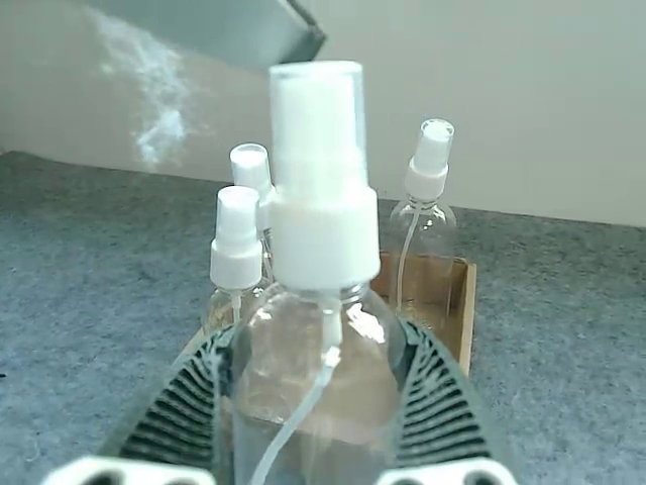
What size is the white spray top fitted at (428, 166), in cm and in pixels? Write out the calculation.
Physical span ≈ 4.5 cm
Endpoints: (420, 199), (440, 119)
Apparent span = sqrt((440 - 420)^2 + (199 - 119)^2) = 82 px
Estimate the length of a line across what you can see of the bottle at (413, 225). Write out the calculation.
Physical span ≈ 4.1 cm
Endpoints: (389, 225), (455, 225)
Apparent span = 455 - 389 = 66 px
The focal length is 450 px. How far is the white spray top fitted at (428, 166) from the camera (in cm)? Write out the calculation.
Depth = focal length * physical span / apparent span = 450 * 4.5 / 82 = 24.7 cm
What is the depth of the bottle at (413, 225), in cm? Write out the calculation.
Depth = focal length * physical span / apparent span = 450 * 4.1 / 66 = 28.0 cm
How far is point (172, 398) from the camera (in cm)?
9.1
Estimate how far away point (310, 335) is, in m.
0.10
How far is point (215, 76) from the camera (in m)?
0.49
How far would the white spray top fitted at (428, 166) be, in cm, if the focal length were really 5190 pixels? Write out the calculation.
Depth = focal length * physical span / apparent span = 5190 * 4.5 / 82 = 284.8 cm
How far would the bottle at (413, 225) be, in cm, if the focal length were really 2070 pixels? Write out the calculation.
Depth = focal length * physical span / apparent span = 2070 * 4.1 / 66 = 128.6 cm
